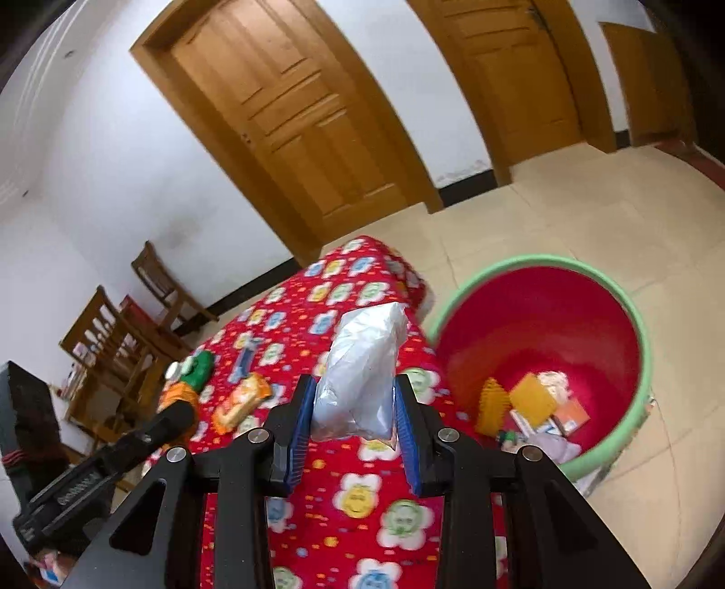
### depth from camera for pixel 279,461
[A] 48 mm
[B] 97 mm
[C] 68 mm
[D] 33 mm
C

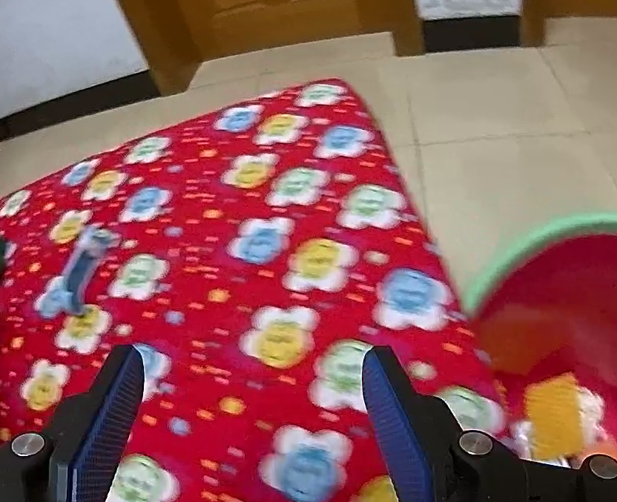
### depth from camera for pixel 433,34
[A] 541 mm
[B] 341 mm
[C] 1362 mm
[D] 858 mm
C

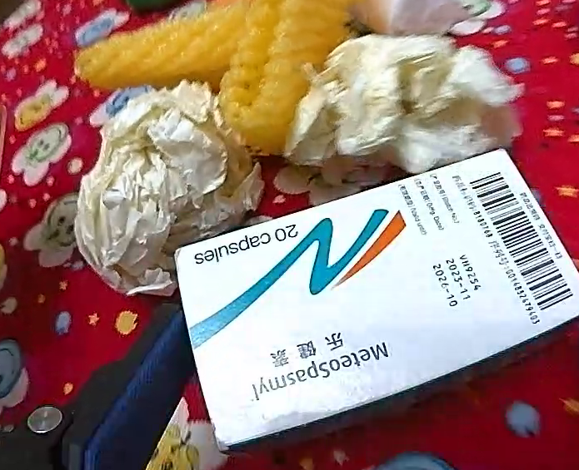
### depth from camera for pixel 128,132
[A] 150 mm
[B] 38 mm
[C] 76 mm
A

